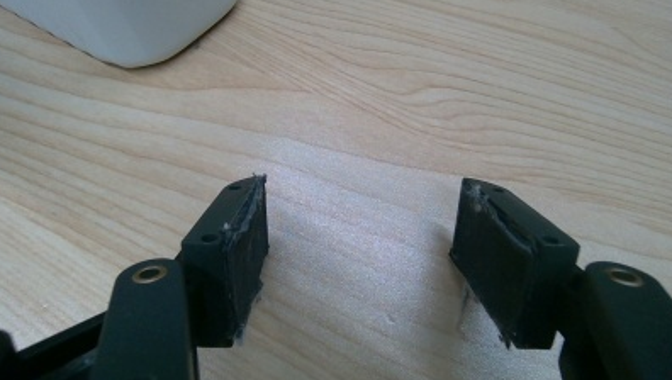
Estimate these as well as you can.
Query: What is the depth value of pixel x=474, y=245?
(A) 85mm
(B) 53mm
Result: A
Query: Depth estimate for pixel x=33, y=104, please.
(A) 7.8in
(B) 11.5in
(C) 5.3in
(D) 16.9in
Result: C
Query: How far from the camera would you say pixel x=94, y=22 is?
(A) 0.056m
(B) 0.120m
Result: B
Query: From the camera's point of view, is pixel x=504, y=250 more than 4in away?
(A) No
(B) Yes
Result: A
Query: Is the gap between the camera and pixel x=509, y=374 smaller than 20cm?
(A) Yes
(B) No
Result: A
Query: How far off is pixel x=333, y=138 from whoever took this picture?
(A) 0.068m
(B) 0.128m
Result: B
